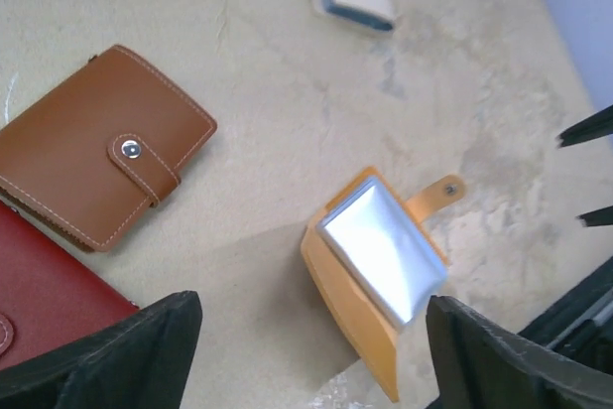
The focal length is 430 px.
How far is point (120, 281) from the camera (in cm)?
23.3
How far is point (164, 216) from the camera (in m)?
0.254
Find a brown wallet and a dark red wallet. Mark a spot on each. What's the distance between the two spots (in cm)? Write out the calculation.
Brown wallet: at (84, 160), depth ≈ 22.0 cm
Dark red wallet: at (5, 297), depth ≈ 18.8 cm
Gap in the image plane ≈ 6.8 cm
Depth gap = 22.0 − 18.8 = 3.2 cm
Distance = √(gap in the image plane² + depth gap²) = √(6.8² + 3.2²) = 7.5 cm
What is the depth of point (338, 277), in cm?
28.4
